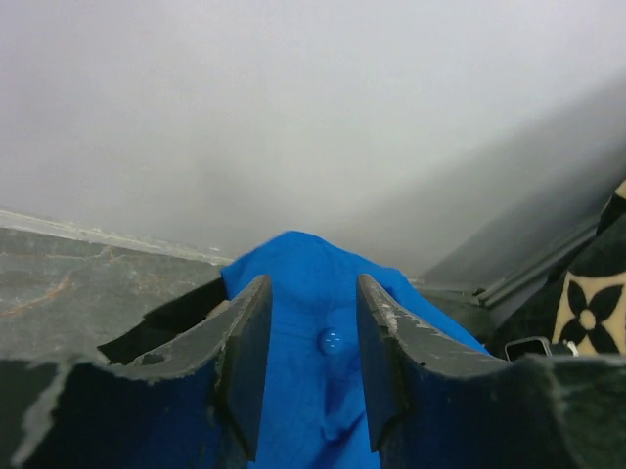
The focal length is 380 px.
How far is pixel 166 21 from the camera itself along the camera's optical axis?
1.055 feet

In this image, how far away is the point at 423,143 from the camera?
45.8 centimetres

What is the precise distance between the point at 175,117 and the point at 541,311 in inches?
21.07

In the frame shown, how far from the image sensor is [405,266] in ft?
2.240

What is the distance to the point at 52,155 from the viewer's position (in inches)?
16.10

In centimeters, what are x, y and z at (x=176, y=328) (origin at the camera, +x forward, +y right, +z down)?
(24.8, -9.3, 6.2)

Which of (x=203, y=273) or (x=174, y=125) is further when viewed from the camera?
(x=203, y=273)

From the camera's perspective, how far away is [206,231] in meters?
0.521

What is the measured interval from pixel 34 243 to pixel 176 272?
0.560 ft

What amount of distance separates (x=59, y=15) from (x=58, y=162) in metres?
0.163

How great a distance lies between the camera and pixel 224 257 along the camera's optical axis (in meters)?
0.567

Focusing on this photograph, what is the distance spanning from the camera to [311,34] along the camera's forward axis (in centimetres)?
34.3

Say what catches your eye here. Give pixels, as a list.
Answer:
- blue cap [294, 278]

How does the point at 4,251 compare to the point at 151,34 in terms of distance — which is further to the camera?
the point at 4,251

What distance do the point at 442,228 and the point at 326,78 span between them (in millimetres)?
330

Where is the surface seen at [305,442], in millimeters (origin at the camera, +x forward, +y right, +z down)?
(198, -7, 109)

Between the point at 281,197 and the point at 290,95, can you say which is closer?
the point at 290,95

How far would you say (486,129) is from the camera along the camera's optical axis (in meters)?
0.455
